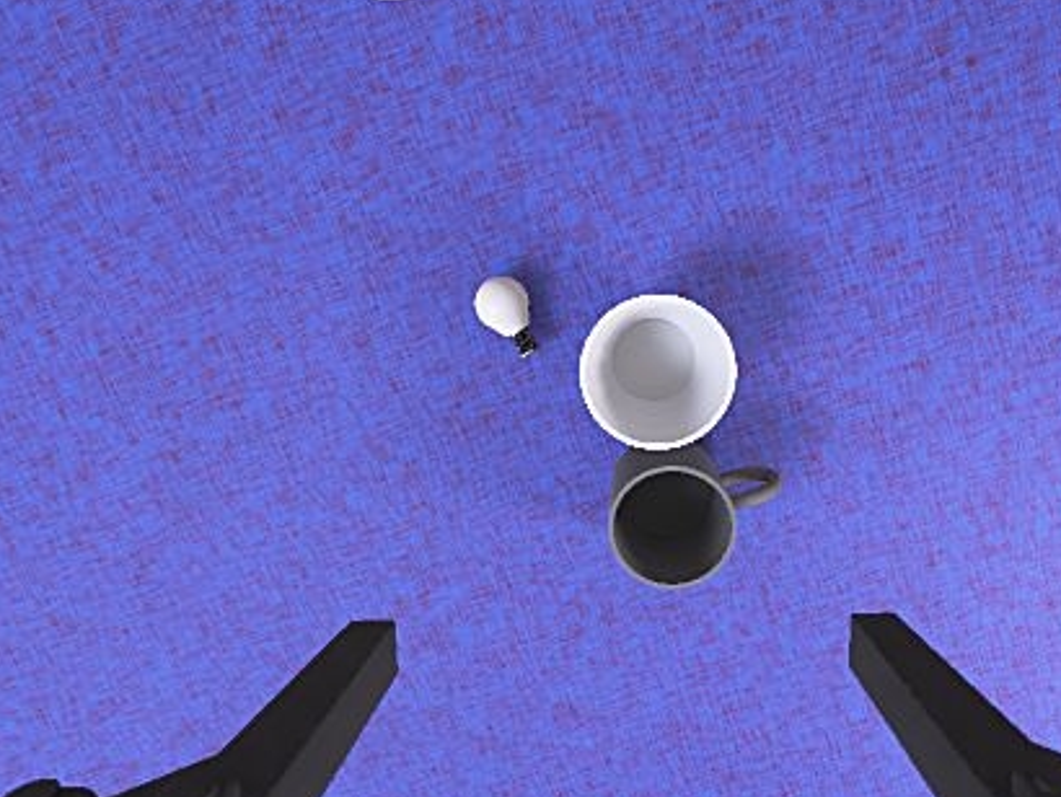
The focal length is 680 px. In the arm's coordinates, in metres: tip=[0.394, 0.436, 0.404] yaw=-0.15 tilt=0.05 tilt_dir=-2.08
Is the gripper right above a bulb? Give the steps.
Bulb: at (505, 311)
Spot straight below the gripper: (626, 367)
Gap right in the picture ≈ -0.078 m
Gap up in the picture ≈ 0.041 m
Picture right, in the arm's axes = (cos(yaw), sin(yaw)) = (cos(-0.15), sin(-0.15)) = (0.989, -0.149)
Picture up, in the arm's axes = (-sin(yaw), cos(yaw)) = (0.149, 0.989)
Move = gap right * picture right + gap up * picture up = -0.078 * (0.989, -0.149) + 0.041 * (0.149, 0.989) = (-0.071, 0.052) m
Goal = tip + move = (0.394, 0.436) + (-0.071, 0.052) = (0.323, 0.488) m
Distance to move = sqrt((-0.071)^2 + 0.052^2) = 0.088 m
Lined up (within 0.02 m)? 0.088 >= 0.02, so no
